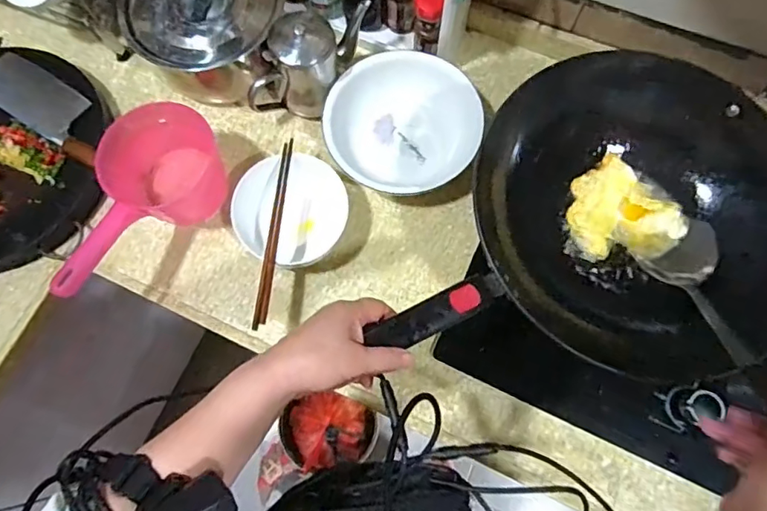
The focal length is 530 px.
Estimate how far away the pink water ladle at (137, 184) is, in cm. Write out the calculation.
Endpoints: (49, 286), (228, 187)
Real size ≈ 26.2 cm
Size in pixels = √((228 - 49)² + (286 - 187)²) = 205 px
Depth = focal length × real size / size in pixels = 530 × 26.2 / 205 = 67.7 cm
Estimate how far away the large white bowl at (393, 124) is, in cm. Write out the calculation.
Endpoints: (321, 124), (485, 124)
Real size ≈ 23.2 cm
Size in pixels = 485 - 321 = 164 px
Depth = focal length × real size / size in pixels = 530 × 23.2 / 164 = 75.0 cm
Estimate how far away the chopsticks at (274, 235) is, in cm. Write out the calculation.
Endpoints: (290, 139), (257, 330)
Real size ≈ 24.6 cm
Size in pixels = √((290 - 257)² + (330 - 139)²) = 194 px
Depth = focal length × real size / size in pixels = 530 × 24.6 / 194 = 67.2 cm
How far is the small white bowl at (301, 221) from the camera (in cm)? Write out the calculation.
Endpoints: (229, 211), (349, 211)
Real size ≈ 16.3 cm
Size in pixels = 349 - 229 = 120 px
Depth = focal length × real size / size in pixels = 530 × 16.3 / 120 = 72.0 cm
